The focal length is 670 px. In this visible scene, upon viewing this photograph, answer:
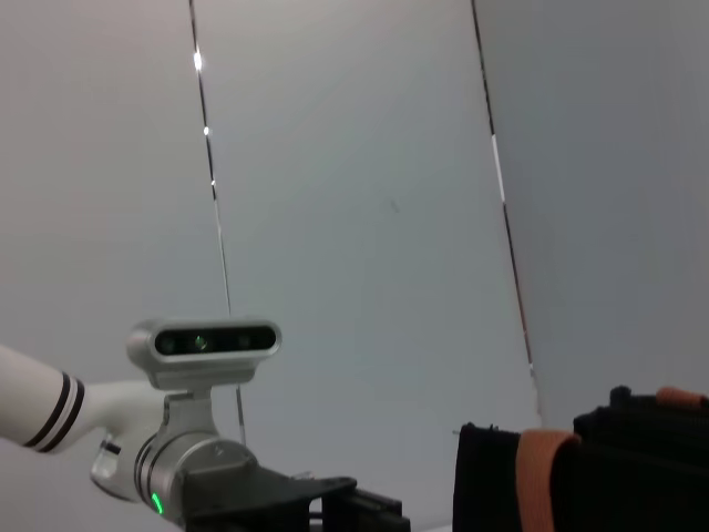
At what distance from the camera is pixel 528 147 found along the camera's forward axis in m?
0.92

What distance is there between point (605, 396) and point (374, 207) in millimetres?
381

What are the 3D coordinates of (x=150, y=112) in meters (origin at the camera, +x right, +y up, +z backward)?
(-0.267, 0.195, -0.850)

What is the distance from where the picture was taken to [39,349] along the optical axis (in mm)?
795

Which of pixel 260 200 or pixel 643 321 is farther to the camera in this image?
pixel 260 200

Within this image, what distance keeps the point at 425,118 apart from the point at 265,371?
419 mm

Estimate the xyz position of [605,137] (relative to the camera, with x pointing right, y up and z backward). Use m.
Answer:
(0.280, 0.149, -0.779)

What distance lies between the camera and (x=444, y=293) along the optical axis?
3.082ft

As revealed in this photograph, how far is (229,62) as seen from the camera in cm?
88.2

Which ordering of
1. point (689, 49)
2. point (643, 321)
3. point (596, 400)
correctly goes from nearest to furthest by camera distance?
point (689, 49)
point (643, 321)
point (596, 400)

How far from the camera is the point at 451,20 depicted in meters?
0.99

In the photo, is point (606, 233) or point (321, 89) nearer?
point (606, 233)

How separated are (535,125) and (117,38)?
1.796 ft

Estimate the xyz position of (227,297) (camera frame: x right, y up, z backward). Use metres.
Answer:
(-0.172, -0.038, -0.857)

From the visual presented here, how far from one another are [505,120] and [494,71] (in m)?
0.07

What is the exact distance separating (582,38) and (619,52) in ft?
0.22

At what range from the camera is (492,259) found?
96.6 centimetres

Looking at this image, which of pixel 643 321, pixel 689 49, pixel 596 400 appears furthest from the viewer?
pixel 596 400

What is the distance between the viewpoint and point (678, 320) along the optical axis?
0.71 meters

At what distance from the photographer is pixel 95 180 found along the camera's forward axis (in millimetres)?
827

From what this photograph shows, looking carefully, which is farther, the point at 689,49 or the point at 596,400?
the point at 596,400

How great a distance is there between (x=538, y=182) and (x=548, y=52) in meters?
0.17

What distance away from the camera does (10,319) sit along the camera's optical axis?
0.79 m
